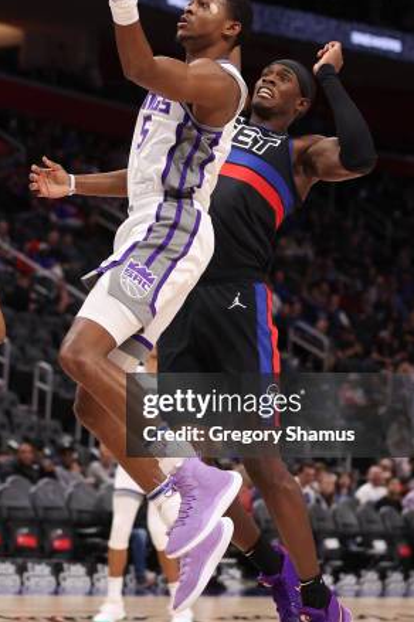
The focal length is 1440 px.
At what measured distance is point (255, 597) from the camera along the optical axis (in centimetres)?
1618

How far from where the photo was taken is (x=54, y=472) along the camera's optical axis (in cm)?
1568

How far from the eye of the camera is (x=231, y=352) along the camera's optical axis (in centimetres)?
649

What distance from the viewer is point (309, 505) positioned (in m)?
17.6

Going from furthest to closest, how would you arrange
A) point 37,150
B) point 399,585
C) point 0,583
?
point 37,150
point 399,585
point 0,583

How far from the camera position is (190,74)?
5.54 metres

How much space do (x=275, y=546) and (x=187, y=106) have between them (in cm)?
233

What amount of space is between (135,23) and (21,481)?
10.1m

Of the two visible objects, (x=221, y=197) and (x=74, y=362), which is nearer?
(x=74, y=362)

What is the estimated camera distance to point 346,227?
3215 cm

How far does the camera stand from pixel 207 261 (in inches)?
233

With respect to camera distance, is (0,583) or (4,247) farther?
(4,247)

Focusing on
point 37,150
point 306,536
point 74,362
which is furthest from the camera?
point 37,150

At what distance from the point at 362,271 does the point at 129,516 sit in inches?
754

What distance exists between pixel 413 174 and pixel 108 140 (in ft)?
30.8

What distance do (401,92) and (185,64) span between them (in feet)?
108

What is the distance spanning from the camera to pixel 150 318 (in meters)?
5.69

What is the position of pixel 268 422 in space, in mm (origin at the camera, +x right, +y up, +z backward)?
(273, -495, -6406)

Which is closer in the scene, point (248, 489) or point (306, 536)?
point (306, 536)

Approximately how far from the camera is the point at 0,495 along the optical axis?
1473cm

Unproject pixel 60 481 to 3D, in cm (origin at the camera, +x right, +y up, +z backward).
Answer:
(-160, -185, -1573)

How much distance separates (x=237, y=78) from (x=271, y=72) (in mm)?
1105

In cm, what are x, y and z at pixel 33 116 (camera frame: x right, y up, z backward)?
(-359, 401, -2969)
